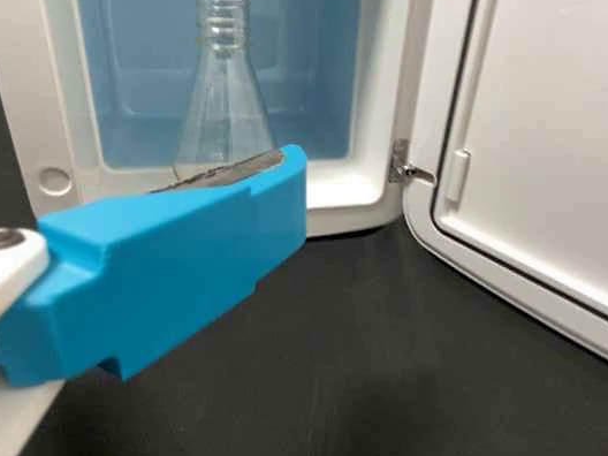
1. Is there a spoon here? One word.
No
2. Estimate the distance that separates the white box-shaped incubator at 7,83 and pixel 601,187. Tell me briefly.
roughly 31.5 centimeters
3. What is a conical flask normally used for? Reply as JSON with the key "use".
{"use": "holding and mixing liquids in a laboratory"}
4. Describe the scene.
A white box-shaped appliance with a blue interior stands open on a dark surface, its door swung to the right. A clear conical flask is at the opening. A bright blue gripper finger with a worn grey strip along its top reaches in from the left.
